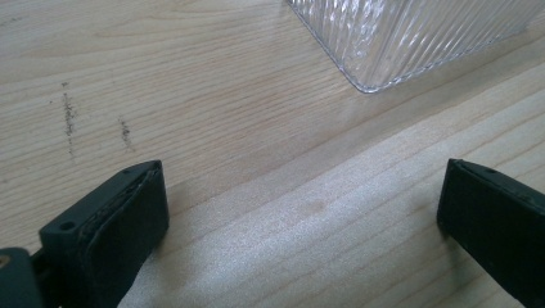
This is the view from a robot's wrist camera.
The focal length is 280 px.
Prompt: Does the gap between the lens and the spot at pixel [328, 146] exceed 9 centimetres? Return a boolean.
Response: true

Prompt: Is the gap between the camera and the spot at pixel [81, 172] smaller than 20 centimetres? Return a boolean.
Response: true

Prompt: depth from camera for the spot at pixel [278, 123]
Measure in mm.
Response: 119 millimetres

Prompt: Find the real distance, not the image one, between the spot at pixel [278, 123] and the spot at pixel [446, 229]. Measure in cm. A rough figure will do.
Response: 7 centimetres

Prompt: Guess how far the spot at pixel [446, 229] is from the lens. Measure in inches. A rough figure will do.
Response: 4 inches

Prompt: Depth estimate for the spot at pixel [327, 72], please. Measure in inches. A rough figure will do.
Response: 5 inches

